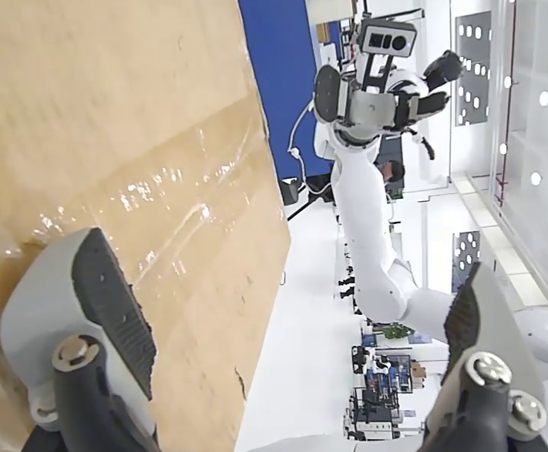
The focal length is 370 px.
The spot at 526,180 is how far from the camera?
637.9 cm
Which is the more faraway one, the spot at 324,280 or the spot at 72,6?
The spot at 324,280
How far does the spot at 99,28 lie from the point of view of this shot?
13.7 cm
